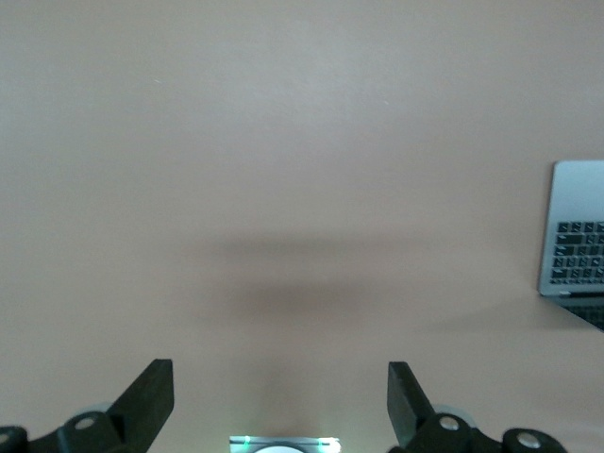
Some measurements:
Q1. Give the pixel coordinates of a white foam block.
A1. No white foam block in this image

